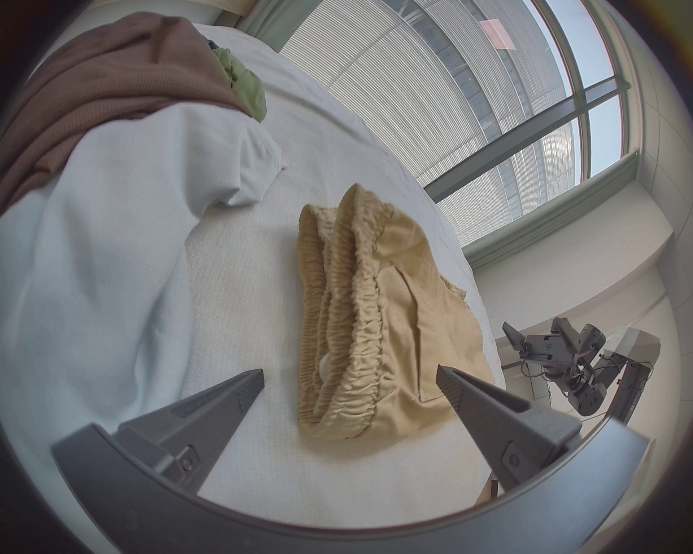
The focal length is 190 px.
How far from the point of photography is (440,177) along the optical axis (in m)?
1.201

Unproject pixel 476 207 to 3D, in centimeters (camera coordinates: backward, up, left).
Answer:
(-146.6, 65.4, -122.4)

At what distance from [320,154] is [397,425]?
0.325 metres

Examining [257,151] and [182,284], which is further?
[257,151]

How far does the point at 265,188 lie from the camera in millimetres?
136

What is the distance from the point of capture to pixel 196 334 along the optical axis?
2.95 inches

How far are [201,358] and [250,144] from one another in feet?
0.468

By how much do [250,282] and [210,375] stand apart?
5.8 centimetres

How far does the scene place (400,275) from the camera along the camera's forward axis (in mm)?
153

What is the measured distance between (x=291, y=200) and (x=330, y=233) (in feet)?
0.254

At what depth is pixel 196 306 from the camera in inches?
3.14

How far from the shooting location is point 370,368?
0.090 m

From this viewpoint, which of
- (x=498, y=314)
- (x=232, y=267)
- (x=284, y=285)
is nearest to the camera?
(x=232, y=267)

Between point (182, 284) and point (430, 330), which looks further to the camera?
point (430, 330)

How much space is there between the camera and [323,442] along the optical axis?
89 millimetres

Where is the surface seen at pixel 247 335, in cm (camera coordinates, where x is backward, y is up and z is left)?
(-9.5, -3.2, 5.4)

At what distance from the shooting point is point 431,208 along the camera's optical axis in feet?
2.958

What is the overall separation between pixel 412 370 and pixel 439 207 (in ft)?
5.221

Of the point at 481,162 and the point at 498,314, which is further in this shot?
the point at 498,314

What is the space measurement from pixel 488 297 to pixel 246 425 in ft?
7.177

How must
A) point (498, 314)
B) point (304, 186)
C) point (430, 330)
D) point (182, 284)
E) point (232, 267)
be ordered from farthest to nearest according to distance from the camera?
point (498, 314) → point (304, 186) → point (430, 330) → point (232, 267) → point (182, 284)

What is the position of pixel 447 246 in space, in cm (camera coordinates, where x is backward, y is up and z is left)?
(-70.8, 12.8, -41.9)

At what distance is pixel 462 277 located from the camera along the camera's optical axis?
0.685 m
